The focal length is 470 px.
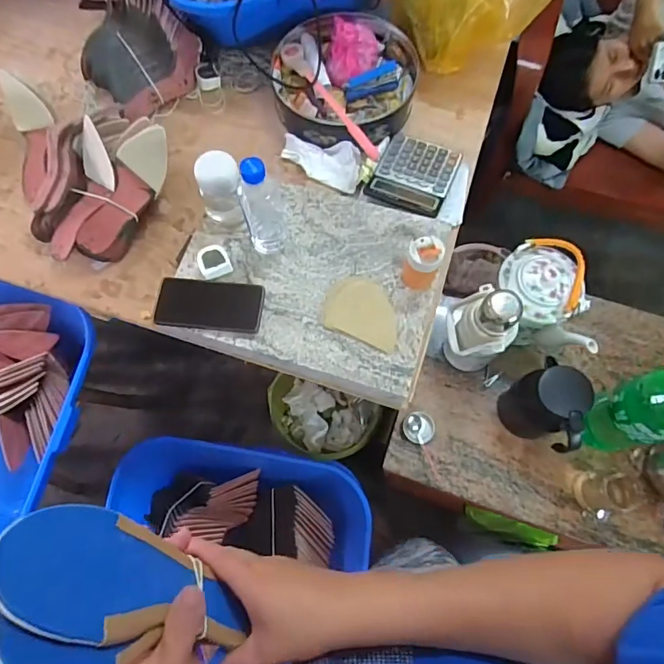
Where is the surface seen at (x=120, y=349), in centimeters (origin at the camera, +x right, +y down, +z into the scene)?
(-69.8, 5.6, 151.9)

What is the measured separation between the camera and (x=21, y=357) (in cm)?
88.6

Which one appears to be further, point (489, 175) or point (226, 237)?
point (489, 175)

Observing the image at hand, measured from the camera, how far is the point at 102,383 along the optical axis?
1488 millimetres

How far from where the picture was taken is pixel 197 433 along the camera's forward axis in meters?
1.491

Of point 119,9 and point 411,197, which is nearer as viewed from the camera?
point 411,197

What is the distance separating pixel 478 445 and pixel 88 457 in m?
1.169

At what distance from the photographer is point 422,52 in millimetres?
900

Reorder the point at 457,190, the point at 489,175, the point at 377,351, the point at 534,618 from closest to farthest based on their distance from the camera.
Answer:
the point at 534,618
the point at 377,351
the point at 457,190
the point at 489,175

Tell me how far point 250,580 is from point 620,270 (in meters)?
1.603

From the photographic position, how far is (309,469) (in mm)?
1140

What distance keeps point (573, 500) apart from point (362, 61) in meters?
0.904

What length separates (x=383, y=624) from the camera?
0.344 meters

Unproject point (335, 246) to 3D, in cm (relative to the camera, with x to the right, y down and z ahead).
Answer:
(0.4, -13.8, 76.0)

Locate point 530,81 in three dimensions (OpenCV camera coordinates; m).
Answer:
(0.486, -0.613, 1.169)

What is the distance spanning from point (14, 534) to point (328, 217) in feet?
2.093

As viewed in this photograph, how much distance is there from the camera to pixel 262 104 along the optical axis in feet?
2.963

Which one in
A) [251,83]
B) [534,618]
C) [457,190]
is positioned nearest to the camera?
[534,618]

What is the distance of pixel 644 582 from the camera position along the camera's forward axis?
319mm

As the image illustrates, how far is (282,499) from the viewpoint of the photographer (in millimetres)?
1131

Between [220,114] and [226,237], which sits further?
[220,114]

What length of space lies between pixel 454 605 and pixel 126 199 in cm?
75.8

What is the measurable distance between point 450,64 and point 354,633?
95.0 cm
